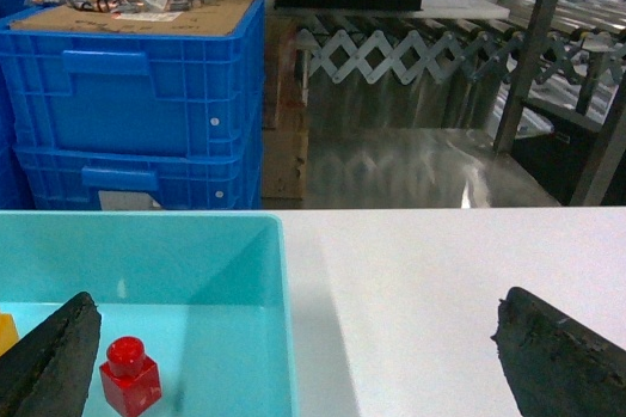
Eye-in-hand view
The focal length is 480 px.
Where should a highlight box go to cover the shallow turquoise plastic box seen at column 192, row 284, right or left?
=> left
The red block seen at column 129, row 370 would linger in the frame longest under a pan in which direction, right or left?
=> left
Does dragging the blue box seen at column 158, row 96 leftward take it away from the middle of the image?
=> yes
